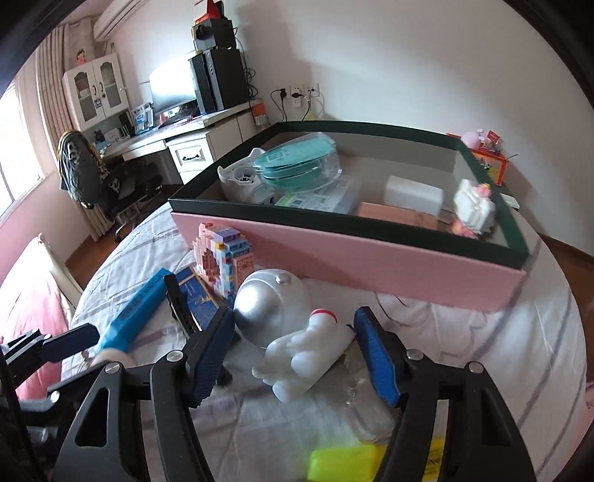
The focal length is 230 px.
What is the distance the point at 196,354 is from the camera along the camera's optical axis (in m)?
0.074

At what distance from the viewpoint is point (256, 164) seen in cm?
18.1

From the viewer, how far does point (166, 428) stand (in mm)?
40

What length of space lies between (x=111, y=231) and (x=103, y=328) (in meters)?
2.259

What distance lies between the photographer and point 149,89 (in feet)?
4.249

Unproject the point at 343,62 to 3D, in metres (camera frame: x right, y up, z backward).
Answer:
(0.267, 1.009, -0.869)

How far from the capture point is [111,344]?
0.123 metres

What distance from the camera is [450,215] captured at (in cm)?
16.4

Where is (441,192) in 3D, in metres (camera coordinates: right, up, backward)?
(0.121, 0.050, -0.153)

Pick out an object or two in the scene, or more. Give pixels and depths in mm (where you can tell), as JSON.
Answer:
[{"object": "astronaut toy", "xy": [290, 330], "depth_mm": 101}, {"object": "pink box", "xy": [371, 256], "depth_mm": 129}, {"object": "counter", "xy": [483, 356]}]

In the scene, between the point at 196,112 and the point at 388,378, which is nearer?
the point at 388,378

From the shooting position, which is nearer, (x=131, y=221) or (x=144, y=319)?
(x=144, y=319)

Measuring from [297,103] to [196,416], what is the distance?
140.1 cm

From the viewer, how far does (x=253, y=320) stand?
0.111 meters

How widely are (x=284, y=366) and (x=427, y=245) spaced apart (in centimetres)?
9.6

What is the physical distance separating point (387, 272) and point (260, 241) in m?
0.087

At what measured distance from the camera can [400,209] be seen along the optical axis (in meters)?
0.136

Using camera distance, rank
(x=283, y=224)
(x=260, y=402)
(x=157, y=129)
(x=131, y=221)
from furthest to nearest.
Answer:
(x=131, y=221)
(x=157, y=129)
(x=283, y=224)
(x=260, y=402)
